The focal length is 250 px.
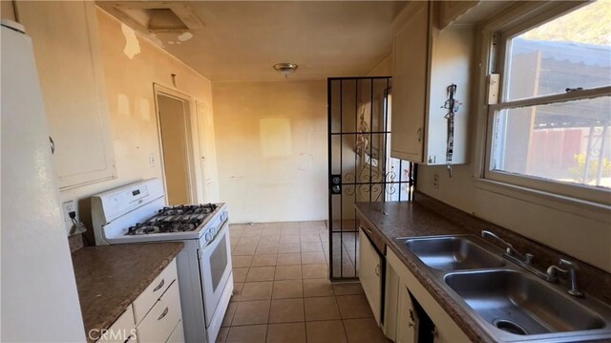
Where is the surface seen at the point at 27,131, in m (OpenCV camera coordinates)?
(-0.60, -0.09, 0.54)

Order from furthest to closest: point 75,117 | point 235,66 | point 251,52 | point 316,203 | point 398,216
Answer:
point 316,203 → point 235,66 → point 251,52 → point 398,216 → point 75,117

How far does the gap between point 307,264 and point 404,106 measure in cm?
210

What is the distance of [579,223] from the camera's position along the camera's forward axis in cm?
101

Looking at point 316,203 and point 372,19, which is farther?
point 316,203

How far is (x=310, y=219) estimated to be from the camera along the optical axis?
4516mm

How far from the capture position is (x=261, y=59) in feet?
9.82

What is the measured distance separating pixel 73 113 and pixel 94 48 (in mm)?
439

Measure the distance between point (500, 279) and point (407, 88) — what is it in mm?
1288

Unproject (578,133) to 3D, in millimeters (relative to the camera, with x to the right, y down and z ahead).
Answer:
(1152, -161, 1065)

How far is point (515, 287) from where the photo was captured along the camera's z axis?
1.16 metres

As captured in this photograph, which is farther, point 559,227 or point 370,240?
point 370,240

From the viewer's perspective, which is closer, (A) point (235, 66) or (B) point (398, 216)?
(B) point (398, 216)

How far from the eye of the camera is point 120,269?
1260 millimetres

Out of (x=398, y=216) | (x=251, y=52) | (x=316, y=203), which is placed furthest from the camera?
(x=316, y=203)

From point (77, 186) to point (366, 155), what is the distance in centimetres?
345

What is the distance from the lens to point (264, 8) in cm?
177

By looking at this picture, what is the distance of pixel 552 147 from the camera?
118 centimetres

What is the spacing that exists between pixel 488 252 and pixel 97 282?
6.32 ft

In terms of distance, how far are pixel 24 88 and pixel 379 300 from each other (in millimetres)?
1995

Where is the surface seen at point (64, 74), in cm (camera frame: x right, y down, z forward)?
(-124, -50, 130)

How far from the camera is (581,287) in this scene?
0.98 metres

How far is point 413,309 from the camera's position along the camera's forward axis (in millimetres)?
1252
